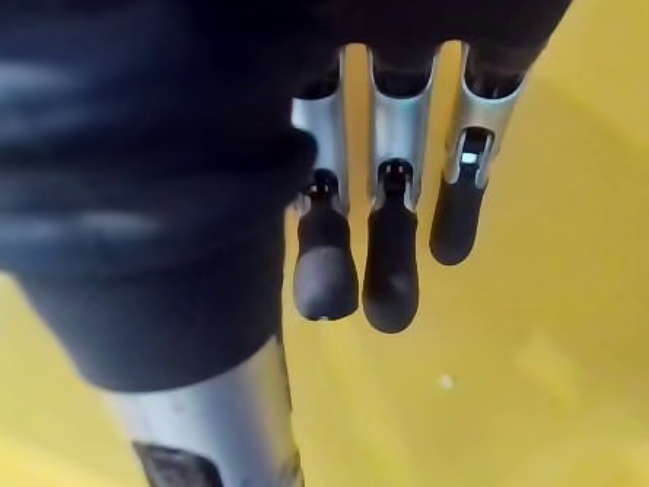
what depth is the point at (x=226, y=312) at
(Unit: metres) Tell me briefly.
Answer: Depth: 0.062 meters.
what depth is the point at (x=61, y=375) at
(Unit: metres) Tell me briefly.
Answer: Depth: 0.134 meters.
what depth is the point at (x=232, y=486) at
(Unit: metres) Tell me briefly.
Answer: Depth: 0.073 meters.
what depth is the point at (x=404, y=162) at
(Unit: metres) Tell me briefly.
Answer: Depth: 0.124 meters.
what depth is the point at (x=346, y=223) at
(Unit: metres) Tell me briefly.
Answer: Depth: 0.119 meters.
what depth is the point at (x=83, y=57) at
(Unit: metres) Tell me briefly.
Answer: Depth: 0.047 meters.
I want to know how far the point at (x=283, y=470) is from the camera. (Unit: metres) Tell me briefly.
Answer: Looks like 0.078 meters.
